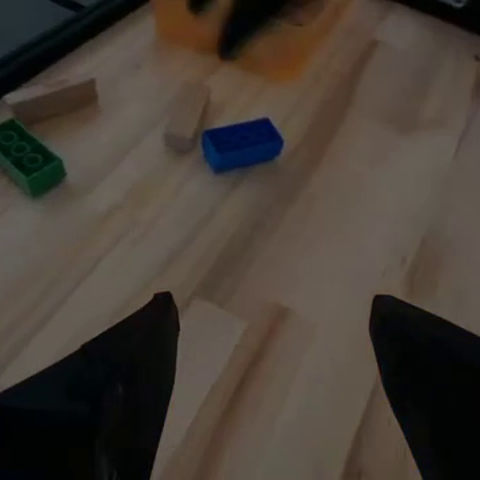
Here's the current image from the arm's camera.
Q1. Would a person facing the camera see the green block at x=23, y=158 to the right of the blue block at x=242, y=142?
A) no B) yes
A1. B

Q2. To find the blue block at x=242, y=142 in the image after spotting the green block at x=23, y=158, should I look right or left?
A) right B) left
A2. A

